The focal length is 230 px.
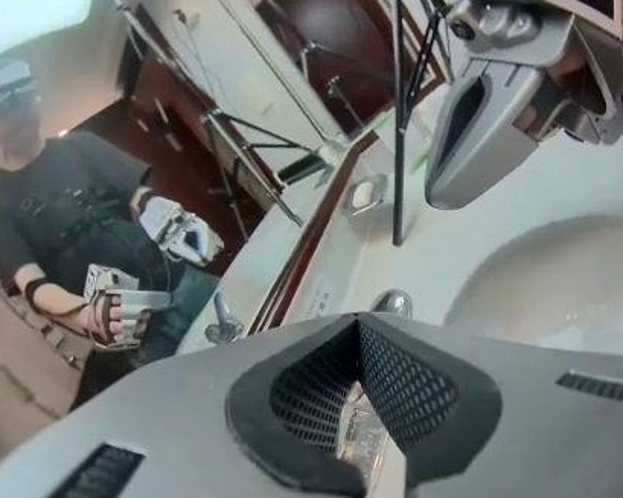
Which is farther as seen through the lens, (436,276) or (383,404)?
(436,276)

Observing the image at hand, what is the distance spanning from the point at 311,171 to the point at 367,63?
0.49 meters

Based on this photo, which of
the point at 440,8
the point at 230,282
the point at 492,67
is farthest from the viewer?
the point at 230,282

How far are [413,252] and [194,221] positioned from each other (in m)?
0.47

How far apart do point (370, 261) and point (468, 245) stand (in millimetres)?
173

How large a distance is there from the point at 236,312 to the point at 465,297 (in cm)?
54.5

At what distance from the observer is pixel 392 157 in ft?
1.61

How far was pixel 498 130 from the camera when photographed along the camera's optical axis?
8.0 cm

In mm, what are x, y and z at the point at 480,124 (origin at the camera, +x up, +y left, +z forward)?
(66, -92, 91)

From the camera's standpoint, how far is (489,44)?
0.242 ft

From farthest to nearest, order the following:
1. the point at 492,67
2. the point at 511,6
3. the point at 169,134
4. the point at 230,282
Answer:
the point at 169,134 → the point at 230,282 → the point at 492,67 → the point at 511,6

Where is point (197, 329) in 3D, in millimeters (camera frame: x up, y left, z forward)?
(-255, 351, 699)

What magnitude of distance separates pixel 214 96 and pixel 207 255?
0.74 meters

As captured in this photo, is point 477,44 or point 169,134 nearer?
point 477,44

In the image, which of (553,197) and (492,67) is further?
(553,197)

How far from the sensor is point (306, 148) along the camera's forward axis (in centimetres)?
77.5

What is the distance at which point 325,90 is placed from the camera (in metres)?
0.67

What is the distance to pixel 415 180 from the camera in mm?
464

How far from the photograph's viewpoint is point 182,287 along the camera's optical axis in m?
0.75

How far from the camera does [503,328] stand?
198 mm

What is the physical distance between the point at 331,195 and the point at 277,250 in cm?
34.0

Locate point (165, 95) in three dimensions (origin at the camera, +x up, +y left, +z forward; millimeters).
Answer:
(981, 1061, 1261)

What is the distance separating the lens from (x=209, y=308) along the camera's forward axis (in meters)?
0.75
